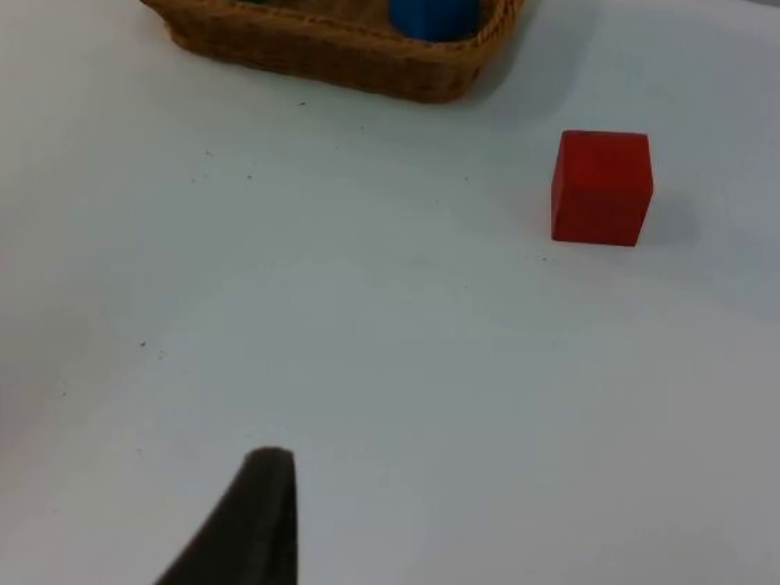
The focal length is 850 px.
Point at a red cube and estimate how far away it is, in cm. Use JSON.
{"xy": [602, 187], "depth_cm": 48.6}
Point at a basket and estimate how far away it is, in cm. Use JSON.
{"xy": [325, 30], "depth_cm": 57.3}
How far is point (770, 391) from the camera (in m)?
0.450
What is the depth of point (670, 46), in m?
0.648
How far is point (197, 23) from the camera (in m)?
0.629
